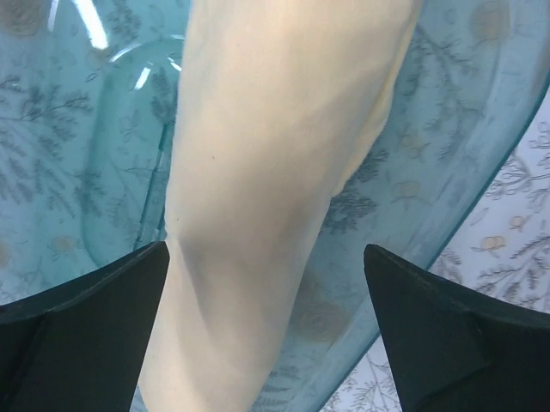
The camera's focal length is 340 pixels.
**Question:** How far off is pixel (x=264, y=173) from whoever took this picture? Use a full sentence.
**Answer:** The distance between the lens and pixel (x=264, y=173) is 134 mm.

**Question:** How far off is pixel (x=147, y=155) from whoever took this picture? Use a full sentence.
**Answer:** The distance between the lens and pixel (x=147, y=155) is 209 mm.

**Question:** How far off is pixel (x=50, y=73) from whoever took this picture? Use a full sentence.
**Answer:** The distance between the lens and pixel (x=50, y=73) is 192 mm.

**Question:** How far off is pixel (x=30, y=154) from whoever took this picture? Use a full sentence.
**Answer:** The distance between the lens and pixel (x=30, y=154) is 216 mm.

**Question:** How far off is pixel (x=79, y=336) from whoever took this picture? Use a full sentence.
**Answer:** The distance between the lens and pixel (x=79, y=336) is 81 mm.

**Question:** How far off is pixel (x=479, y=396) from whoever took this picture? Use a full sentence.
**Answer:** The distance between the lens and pixel (x=479, y=396) is 71 mm.

